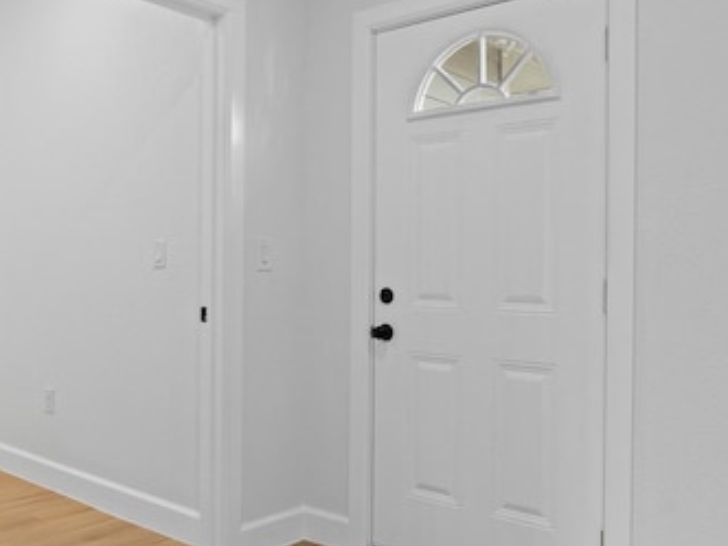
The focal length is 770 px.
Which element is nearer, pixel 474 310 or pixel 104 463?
pixel 474 310

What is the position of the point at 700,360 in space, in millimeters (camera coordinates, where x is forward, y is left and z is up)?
(2331, -965, -253)

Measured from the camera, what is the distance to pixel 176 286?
3.24m

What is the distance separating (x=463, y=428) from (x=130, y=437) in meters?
1.51

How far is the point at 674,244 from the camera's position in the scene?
2374 millimetres

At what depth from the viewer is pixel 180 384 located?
10.5ft

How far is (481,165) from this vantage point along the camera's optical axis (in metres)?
2.79

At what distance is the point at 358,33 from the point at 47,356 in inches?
89.9

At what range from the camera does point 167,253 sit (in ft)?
10.8

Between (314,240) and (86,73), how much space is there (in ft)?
4.98

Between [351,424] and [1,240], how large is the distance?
8.12ft

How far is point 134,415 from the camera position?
11.1 feet

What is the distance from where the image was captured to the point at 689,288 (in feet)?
7.71

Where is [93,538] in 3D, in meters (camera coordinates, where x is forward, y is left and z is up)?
(3.13, 1.13, -1.10)

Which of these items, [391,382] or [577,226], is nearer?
[577,226]

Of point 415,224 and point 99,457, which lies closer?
point 415,224

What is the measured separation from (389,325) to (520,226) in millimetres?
666

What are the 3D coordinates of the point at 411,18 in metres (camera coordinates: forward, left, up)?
(2.95, -0.17, 0.97)

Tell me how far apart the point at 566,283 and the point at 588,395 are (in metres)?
0.37

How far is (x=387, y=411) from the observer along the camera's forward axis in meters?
3.05

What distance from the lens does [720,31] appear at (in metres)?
2.30
